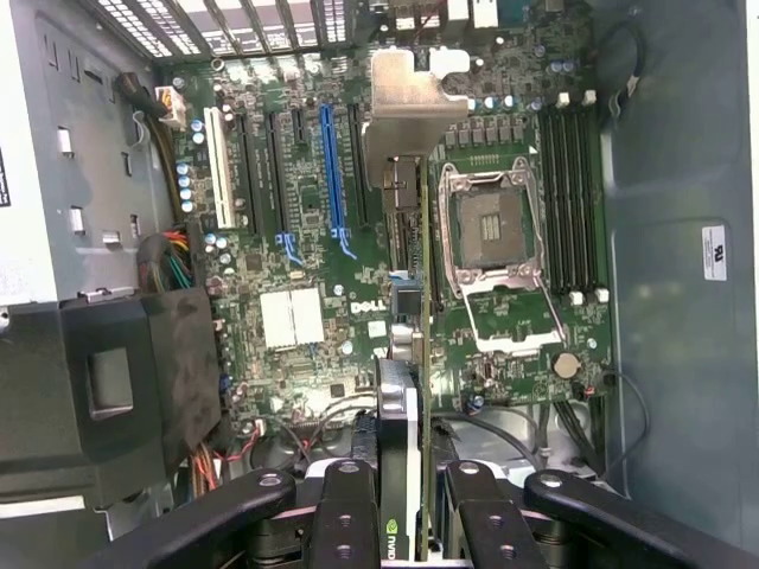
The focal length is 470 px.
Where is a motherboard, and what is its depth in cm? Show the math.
Pixel: (312, 255)
Opposite edges: (203, 241), (601, 194)
Size in the image = √((601 − 203)² + (241 − 194)²) = 401 px
Real size ≈ 30.4 cm
Distance = focal length × real size ÷ size in the image = 470 × 30.4 ÷ 401 = 35.6 cm
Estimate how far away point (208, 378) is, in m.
0.32
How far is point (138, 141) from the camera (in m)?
0.30
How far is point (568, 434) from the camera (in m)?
0.39
